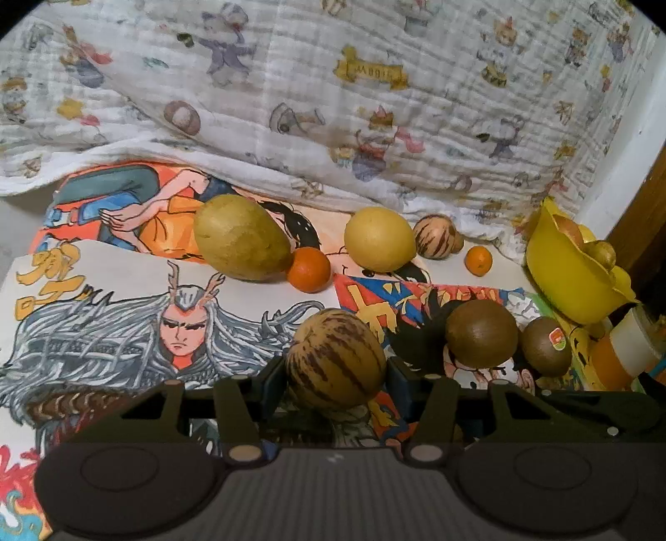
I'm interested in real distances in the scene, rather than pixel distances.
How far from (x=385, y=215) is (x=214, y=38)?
20.9 centimetres

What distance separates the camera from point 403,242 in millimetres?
255

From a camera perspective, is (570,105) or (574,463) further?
(570,105)

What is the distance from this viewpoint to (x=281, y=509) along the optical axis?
43mm

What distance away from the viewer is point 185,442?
5.8cm

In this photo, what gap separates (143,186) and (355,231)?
0.619 ft

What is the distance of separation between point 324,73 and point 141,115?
0.17 meters

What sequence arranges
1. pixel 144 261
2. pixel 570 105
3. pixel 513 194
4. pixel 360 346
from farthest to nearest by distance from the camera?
1. pixel 513 194
2. pixel 570 105
3. pixel 144 261
4. pixel 360 346

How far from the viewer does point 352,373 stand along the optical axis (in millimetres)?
127

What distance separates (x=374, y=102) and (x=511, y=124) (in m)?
0.18

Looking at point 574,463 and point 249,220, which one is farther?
point 249,220

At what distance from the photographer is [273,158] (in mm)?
258

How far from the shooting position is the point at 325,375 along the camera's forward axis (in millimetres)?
126

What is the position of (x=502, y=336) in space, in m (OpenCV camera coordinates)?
(0.128, 0.037, 0.213)

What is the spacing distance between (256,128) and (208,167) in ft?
0.18

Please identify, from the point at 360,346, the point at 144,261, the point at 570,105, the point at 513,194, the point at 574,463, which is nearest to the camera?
the point at 574,463

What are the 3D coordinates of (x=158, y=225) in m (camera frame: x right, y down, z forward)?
(-0.140, -0.050, 0.210)

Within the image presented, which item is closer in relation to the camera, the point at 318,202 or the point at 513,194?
the point at 318,202

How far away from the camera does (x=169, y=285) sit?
185mm

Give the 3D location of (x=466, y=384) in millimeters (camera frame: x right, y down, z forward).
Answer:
(102, 76, 220)

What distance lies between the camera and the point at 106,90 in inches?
6.93

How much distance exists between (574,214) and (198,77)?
583 millimetres

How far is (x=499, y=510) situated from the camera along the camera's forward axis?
3.8 centimetres
